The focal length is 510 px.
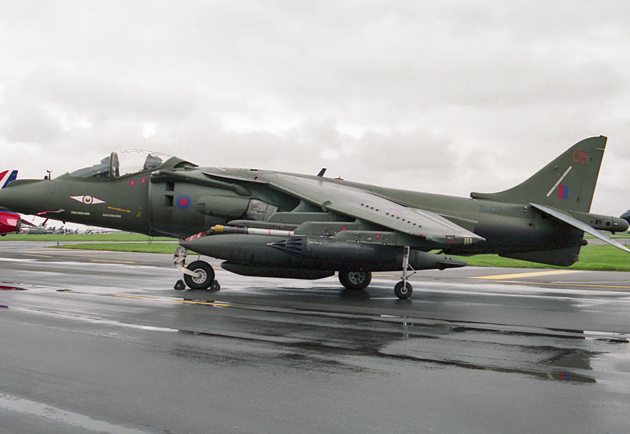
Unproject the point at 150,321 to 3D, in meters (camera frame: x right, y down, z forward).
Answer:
(-2.65, 1.68, 8.27)

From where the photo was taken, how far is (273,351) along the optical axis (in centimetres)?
640

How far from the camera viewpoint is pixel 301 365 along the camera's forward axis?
18.8ft

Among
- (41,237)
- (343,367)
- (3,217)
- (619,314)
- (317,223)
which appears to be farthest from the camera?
(41,237)

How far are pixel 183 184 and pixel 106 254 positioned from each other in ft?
58.7

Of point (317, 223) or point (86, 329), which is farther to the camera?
point (317, 223)

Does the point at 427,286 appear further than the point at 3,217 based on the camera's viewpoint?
No

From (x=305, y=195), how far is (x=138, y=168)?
15.5 feet

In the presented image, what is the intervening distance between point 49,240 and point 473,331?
63320mm

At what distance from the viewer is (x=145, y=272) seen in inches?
717

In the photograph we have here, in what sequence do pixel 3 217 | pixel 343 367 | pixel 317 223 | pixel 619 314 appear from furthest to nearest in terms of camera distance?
pixel 3 217 → pixel 317 223 → pixel 619 314 → pixel 343 367

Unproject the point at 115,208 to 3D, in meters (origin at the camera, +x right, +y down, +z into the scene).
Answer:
(-5.31, -0.23, 13.68)

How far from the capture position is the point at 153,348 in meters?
6.40

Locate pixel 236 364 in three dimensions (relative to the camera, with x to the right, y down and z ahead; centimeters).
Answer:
(-87, 164, 572)

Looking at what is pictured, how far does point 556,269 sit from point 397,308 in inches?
613

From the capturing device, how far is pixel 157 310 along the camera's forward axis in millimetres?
9474

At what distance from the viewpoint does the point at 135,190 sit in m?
13.7

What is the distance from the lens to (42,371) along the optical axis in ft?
17.4

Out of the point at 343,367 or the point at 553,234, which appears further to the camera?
the point at 553,234

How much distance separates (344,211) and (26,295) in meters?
7.25

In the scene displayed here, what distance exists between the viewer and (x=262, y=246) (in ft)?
40.5

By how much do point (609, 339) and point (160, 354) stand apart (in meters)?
6.28

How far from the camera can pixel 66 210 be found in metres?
13.7
